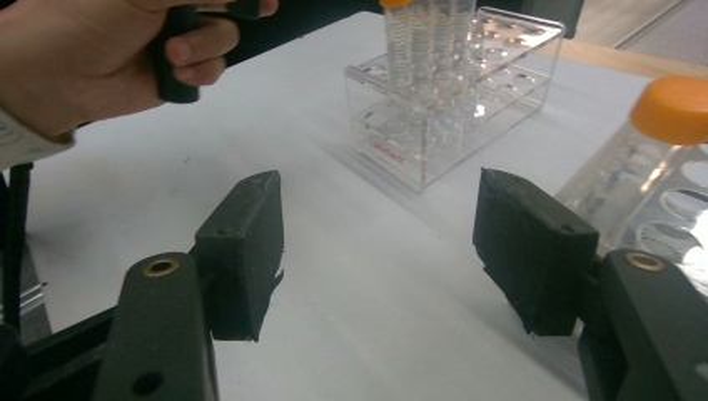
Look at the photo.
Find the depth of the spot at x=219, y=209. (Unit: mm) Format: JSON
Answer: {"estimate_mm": 83}
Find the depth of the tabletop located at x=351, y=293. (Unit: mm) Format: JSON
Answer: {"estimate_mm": 213}
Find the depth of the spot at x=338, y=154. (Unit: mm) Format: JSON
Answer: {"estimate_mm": 309}
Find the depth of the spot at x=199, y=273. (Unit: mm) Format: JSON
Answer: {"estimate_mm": 74}
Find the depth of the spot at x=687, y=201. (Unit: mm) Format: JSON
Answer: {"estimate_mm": 142}
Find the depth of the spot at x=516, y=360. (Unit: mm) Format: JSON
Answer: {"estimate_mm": 177}
